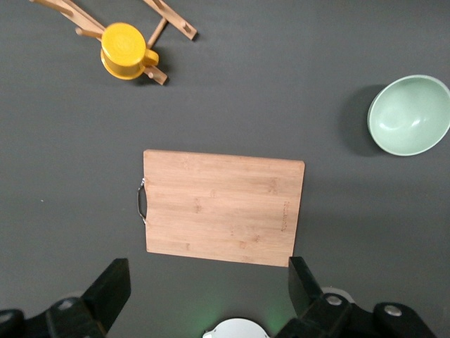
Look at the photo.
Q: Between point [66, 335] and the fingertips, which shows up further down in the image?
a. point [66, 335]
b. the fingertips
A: a
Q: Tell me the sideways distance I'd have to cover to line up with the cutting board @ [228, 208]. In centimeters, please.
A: right 1.3 centimeters
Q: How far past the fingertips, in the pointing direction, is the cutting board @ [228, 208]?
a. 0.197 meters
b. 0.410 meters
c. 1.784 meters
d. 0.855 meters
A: b
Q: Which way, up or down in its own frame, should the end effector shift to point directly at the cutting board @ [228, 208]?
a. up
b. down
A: b
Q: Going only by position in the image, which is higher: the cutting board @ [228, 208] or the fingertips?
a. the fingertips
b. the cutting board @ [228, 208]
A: b
